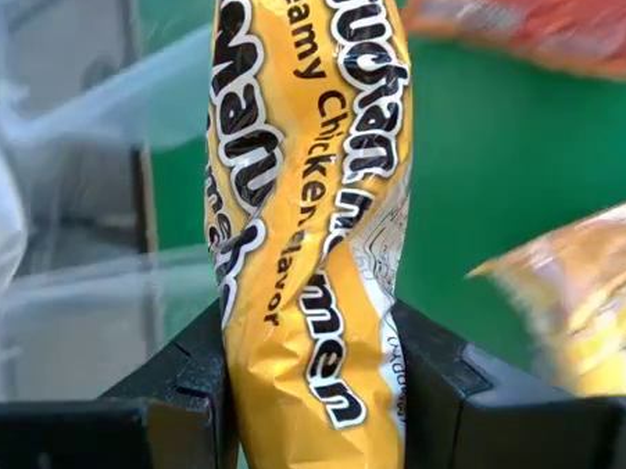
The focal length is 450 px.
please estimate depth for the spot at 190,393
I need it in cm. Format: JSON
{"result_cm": 5.9}
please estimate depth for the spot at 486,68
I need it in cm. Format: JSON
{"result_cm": 31.6}
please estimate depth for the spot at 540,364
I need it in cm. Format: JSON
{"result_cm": 29.6}
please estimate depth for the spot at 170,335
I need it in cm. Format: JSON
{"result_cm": 42.6}
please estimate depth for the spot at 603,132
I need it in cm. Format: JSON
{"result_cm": 28.8}
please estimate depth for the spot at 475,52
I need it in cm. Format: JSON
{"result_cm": 31.9}
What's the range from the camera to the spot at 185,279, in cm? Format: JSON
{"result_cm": 41.9}
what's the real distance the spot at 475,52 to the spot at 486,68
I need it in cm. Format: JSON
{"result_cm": 1.5}
